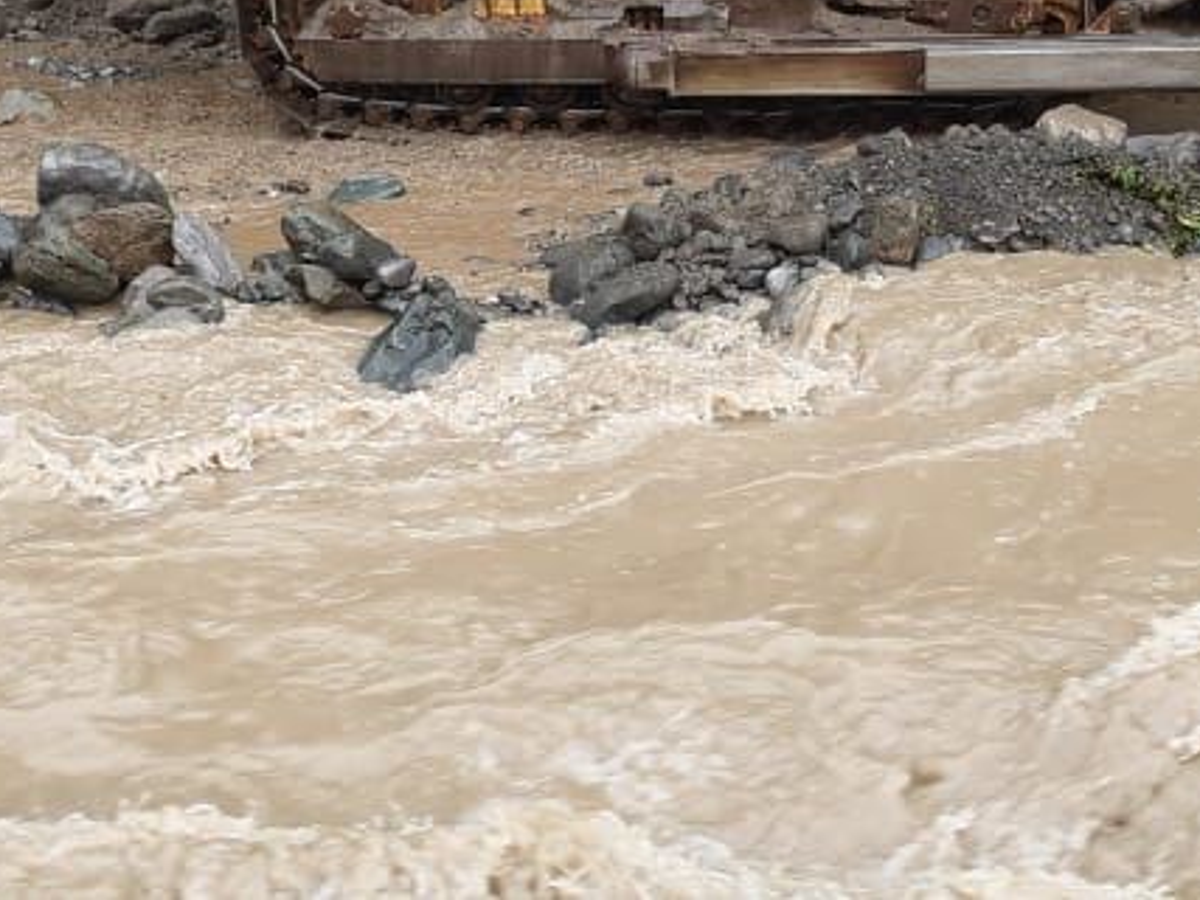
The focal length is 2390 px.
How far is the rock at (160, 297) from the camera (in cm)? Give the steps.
Endpoints: (107, 324), (227, 312)
Real size ≈ 32.8 cm
Size in pixels = √((227 - 107)² + (324 - 312)²) = 121 px
Depth = focal length × real size / size in pixels = 2390 × 32.8 / 121 = 647.9 cm
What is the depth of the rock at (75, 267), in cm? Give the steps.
Endpoints: (11, 276), (124, 276)
Real size ≈ 31.2 cm
Size in pixels = 124 - 11 = 113 px
Depth = focal length × real size / size in pixels = 2390 × 31.2 / 113 = 659.9 cm
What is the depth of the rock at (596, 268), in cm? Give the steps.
Endpoints: (548, 296), (626, 245)
Real size ≈ 25.9 cm
Size in pixels = √((626 - 548)² + (296 - 245)²) = 93 px
Depth = focal length × real size / size in pixels = 2390 × 25.9 / 93 = 665.6 cm
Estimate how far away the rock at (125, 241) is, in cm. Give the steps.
Endpoints: (75, 232), (173, 232)
Real size ≈ 27.2 cm
Size in pixels = 173 - 75 = 98 px
Depth = focal length × real size / size in pixels = 2390 × 27.2 / 98 = 663.3 cm
